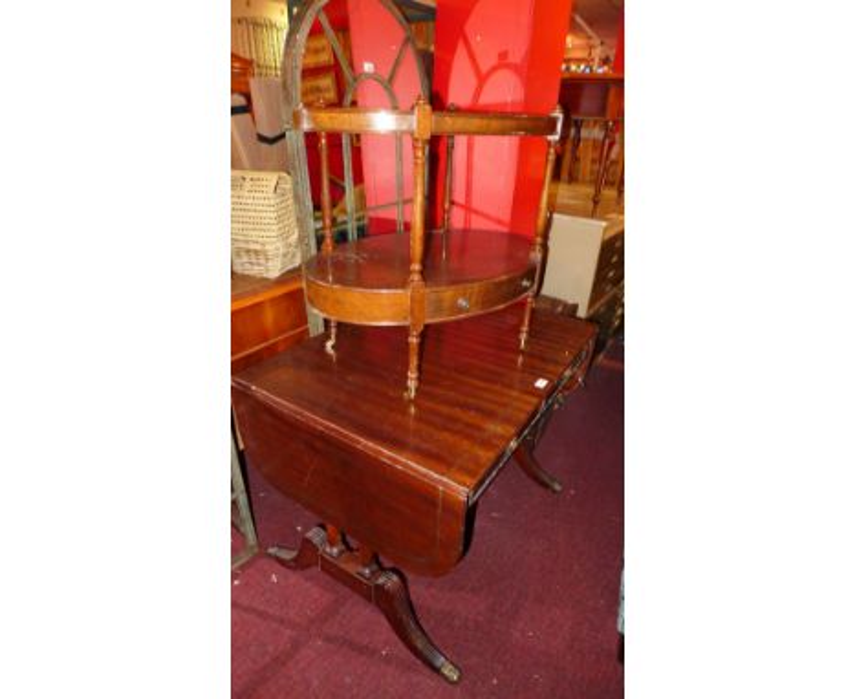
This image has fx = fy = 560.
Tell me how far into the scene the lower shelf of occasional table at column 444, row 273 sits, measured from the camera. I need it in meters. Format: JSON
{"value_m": 1.482}
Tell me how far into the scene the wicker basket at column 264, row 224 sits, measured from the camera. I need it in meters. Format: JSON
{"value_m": 1.983}
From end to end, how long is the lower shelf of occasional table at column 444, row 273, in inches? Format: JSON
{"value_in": 23.6}
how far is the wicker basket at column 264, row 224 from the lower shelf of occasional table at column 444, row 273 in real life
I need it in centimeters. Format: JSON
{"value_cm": 83.1}
